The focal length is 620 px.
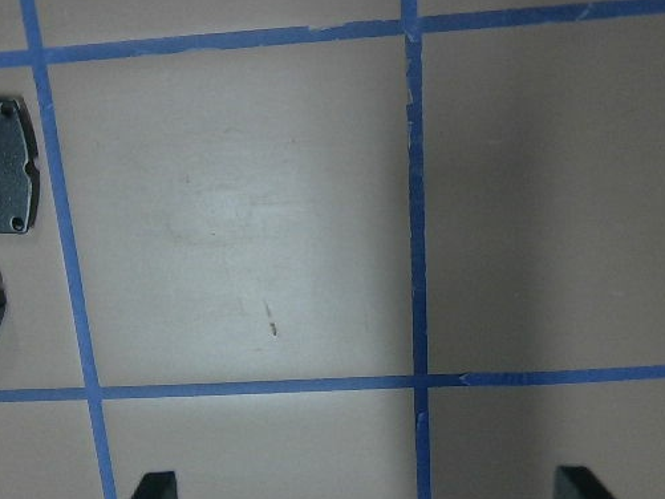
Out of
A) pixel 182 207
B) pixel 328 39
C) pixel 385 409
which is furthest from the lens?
pixel 385 409

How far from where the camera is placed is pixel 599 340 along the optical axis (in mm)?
429

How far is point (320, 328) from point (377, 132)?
14.1 cm

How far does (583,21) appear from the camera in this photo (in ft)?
1.250

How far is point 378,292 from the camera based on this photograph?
42.6 centimetres

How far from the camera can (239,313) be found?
1.423ft

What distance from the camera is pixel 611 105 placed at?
1.286 ft

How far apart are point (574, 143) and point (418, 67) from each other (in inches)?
4.36

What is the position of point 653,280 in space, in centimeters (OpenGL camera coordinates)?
(21.5, -2.1, -41.8)

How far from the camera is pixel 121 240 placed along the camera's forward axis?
0.424m

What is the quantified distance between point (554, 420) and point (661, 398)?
7.5cm

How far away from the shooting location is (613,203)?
407mm

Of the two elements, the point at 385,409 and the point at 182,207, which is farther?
the point at 385,409

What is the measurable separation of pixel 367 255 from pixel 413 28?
5.81 inches

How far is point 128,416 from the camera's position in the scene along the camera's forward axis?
1.497 ft

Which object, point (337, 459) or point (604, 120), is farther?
point (337, 459)

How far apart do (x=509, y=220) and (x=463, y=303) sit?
6.4 cm

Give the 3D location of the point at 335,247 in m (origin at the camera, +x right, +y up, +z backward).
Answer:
(0.002, 0.001, -0.420)

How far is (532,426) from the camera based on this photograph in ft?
1.466

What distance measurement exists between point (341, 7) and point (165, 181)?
160mm

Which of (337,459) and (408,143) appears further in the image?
(337,459)

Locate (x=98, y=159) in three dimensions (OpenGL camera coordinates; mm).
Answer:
(-157, 60, -410)

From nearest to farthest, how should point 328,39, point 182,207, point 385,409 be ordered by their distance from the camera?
point 328,39 → point 182,207 → point 385,409
